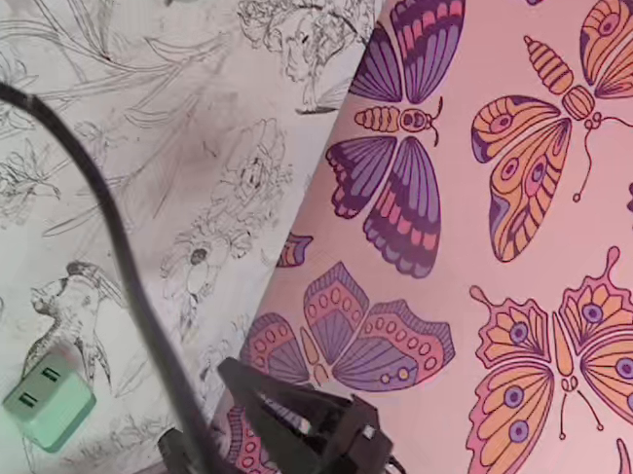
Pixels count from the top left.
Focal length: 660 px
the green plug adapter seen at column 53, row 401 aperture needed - 46 millimeters.
